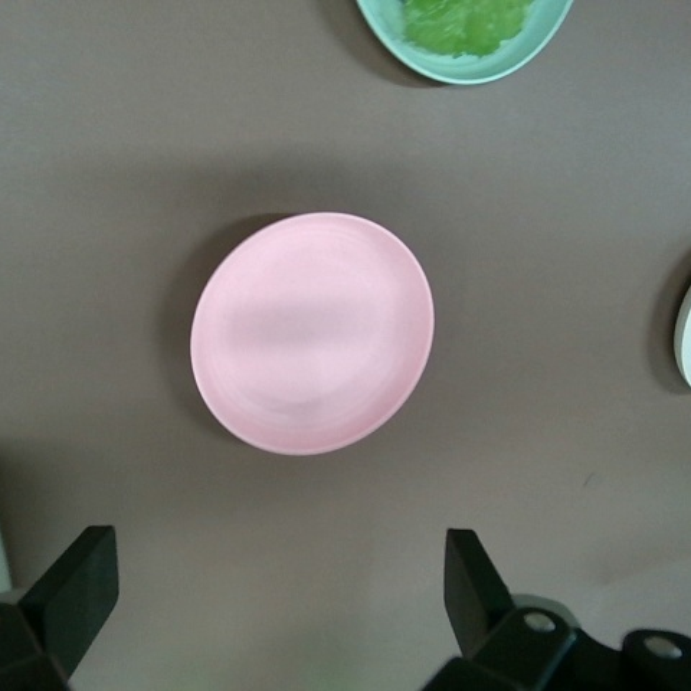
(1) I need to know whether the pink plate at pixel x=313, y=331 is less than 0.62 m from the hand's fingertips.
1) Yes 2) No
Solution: 1
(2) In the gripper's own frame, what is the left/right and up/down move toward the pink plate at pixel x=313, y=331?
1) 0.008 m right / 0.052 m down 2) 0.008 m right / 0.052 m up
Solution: 2
